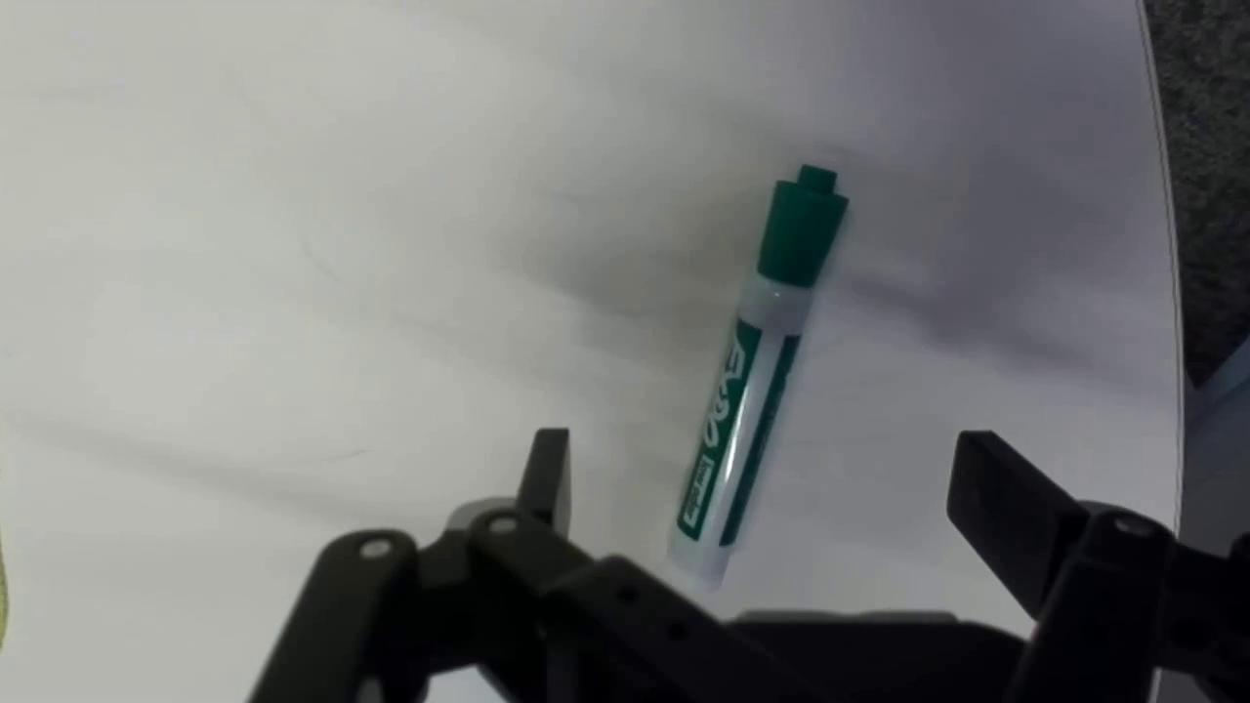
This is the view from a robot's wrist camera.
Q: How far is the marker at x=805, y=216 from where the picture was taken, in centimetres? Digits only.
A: 17.9
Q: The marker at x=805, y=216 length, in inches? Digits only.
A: 4.7
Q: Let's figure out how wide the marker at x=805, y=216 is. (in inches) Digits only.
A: 0.7
